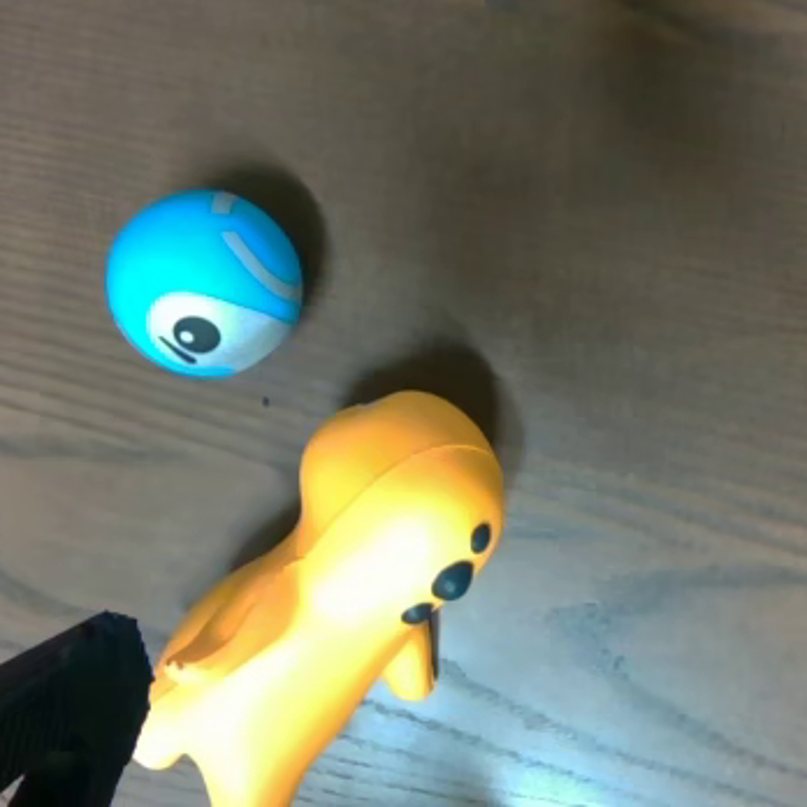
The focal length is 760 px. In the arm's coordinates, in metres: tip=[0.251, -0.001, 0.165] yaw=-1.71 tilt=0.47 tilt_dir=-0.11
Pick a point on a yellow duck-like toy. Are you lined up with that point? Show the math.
Yellow duck-like toy: at (311, 624)
Where the gripper would land: (492, 516)
Offset right in the picture: about -0.049 m
Offset up in the picture: about -0.029 m
Picture right, in the arm's axes = (cos(yaw), sin(yaw)) = (cos(-1.71), sin(-1.71)) = (-0.139, -0.990)
Picture up, in the arm's axes = (-sin(yaw), cos(yaw)) = (0.990, -0.139)
Move = offset right * picture right + offset up * picture up = -0.049 * (-0.139, -0.990) + (-0.029) * (0.990, -0.139) = (-0.022, 0.053) m
Target = tip + move = (0.251, -0.001) + (-0.022, 0.053) = (0.229, 0.052) m
Distance to move = sqrt((-0.022)^2 + 0.053^2) = 0.057 m
Lined up (within 0.02 m)? 0.057 >= 0.02, so no
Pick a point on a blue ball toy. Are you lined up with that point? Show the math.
Blue ball toy: at (202, 284)
Where the gripper would land: (492, 516)
Offset right in the picture: about -0.084 m
Offset up in the picture: about 0.066 m
Picture right, in the arm's axes = (cos(yaw), sin(yaw)) = (cos(-1.71), sin(-1.71)) = (-0.139, -0.990)
Picture up, in the arm's axes = (-sin(yaw), cos(yaw)) = (0.990, -0.139)
Move = offset right * picture right + offset up * picture up = -0.084 * (-0.139, -0.990) + 0.066 * (0.990, -0.139) = (0.077, 0.074) m
Target = tip + move = (0.251, -0.001) + (0.077, 0.074) = (0.328, 0.073) m
Distance to move = sqrt(0.077^2 + 0.074^2) = 0.107 m
Lined up (within 0.02 m)? 0.107 >= 0.02, so no
